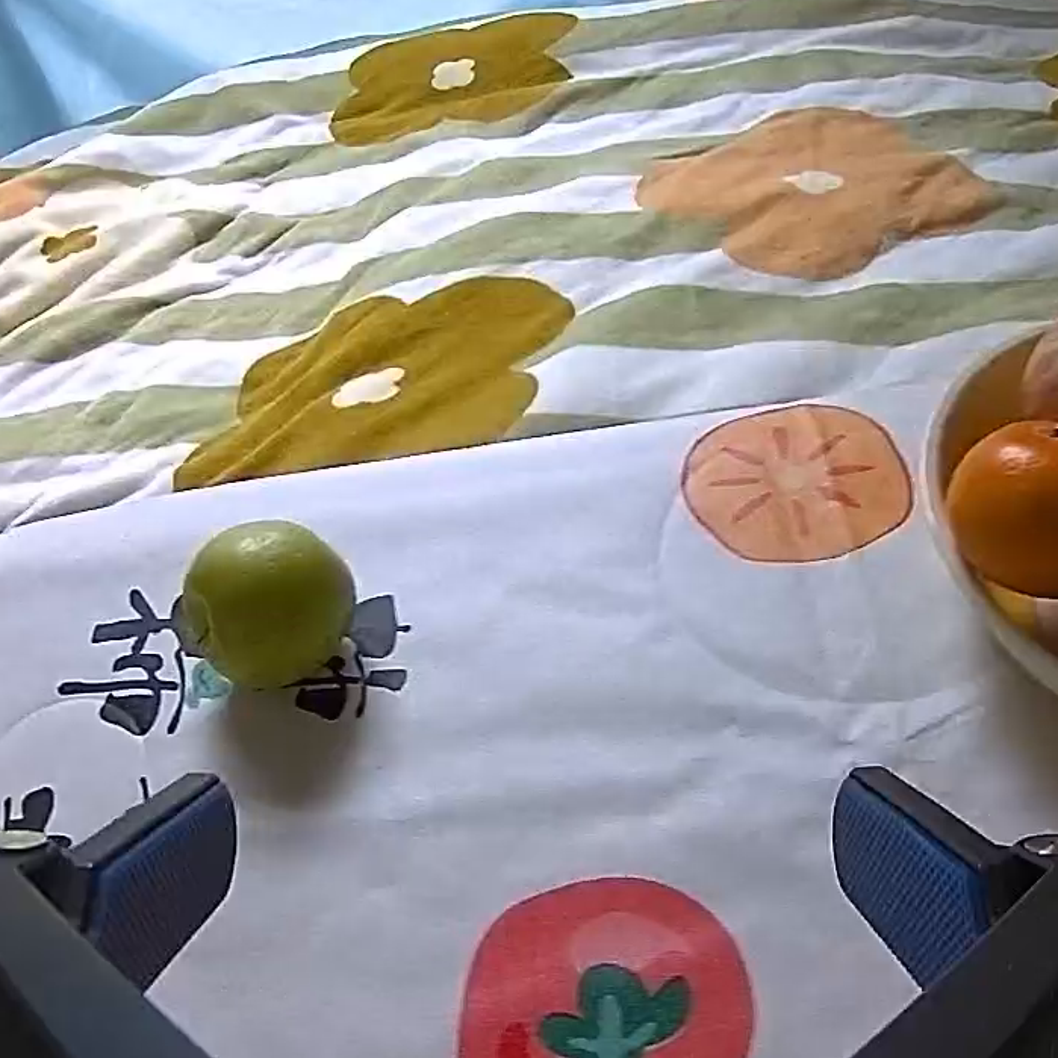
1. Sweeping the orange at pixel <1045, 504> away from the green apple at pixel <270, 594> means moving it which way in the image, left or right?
Right
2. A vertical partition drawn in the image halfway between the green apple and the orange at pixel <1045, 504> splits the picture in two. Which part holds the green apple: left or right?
Left
